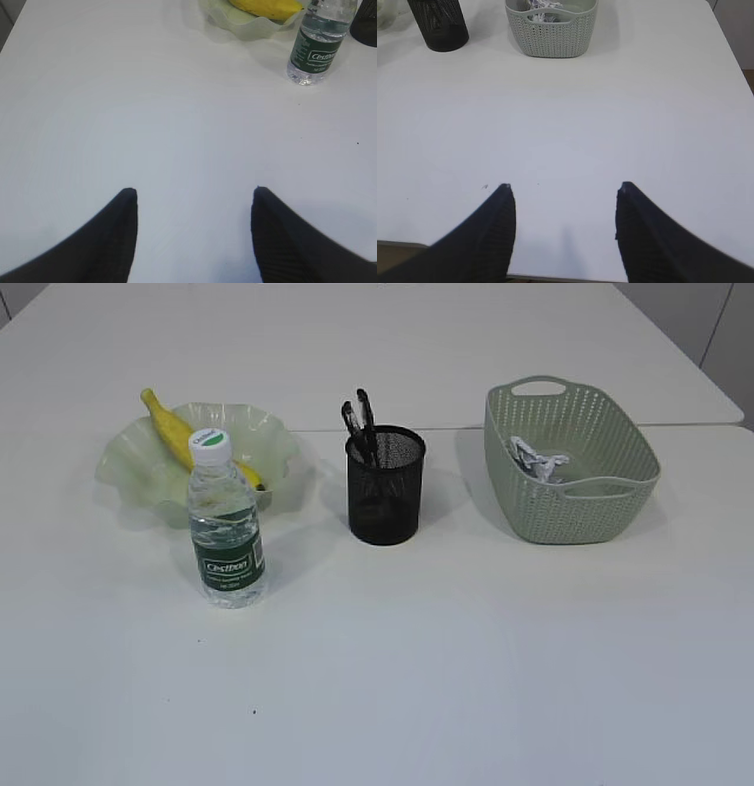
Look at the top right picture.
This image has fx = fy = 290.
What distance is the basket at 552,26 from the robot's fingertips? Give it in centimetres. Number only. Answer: 38.4
